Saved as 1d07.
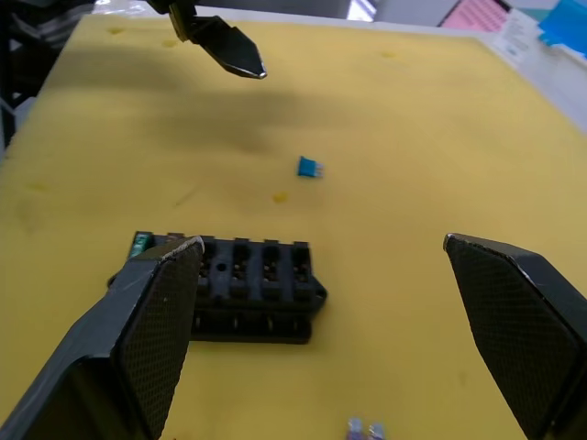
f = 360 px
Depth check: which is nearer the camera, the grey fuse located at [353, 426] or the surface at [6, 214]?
the grey fuse located at [353, 426]

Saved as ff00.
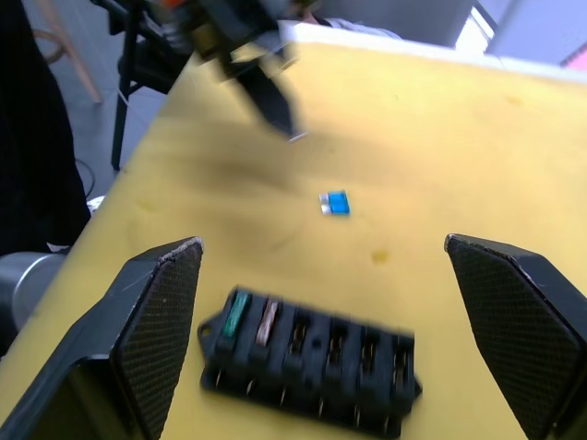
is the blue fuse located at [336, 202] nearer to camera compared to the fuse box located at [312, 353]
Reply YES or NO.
NO

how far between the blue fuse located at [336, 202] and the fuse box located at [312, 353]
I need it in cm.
approximately 12.3 centimetres

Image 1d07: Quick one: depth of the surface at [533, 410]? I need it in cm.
approximately 6.8 centimetres

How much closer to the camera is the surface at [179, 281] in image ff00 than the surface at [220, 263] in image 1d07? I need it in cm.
8.7 centimetres

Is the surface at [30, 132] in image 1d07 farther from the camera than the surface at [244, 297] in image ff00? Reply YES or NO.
YES

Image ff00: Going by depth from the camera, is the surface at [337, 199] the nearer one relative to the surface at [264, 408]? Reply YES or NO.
NO

